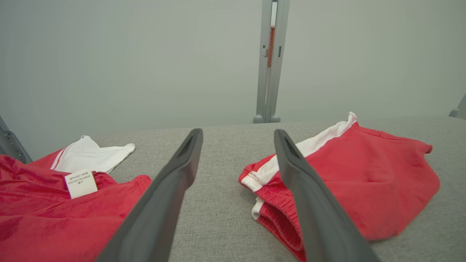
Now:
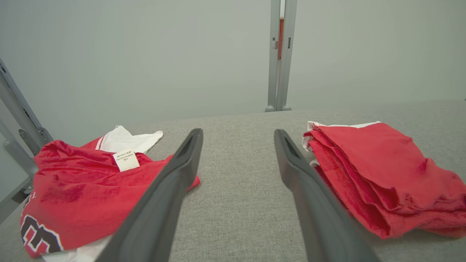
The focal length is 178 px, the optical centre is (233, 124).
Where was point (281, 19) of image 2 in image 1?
[272, 28]
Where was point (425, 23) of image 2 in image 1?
[414, 38]
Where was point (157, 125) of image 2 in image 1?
[131, 136]
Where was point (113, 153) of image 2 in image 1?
[66, 174]
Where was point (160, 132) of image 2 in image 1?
[131, 145]
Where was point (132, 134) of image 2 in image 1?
[100, 145]
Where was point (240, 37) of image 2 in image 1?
[229, 43]
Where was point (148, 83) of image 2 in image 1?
[128, 86]
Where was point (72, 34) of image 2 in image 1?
[45, 30]
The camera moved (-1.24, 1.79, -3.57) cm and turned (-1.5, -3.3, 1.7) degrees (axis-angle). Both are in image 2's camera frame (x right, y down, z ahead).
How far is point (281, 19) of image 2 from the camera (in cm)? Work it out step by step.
Match in image 1: (272, 28)
Lens distortion: small
Without the rotation = (272, 28) rotated by (1.5, 3.3, -1.7) degrees = (281, 19)
Parallax in x = 281 − 281 = 0 px, too small to triangulate
Estimated depth ≈ 58.4 cm
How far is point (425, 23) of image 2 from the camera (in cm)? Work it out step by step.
Match in image 1: (414, 38)
Lens distortion: too large to triangulate
Estimated depth ≈ 59.0 cm
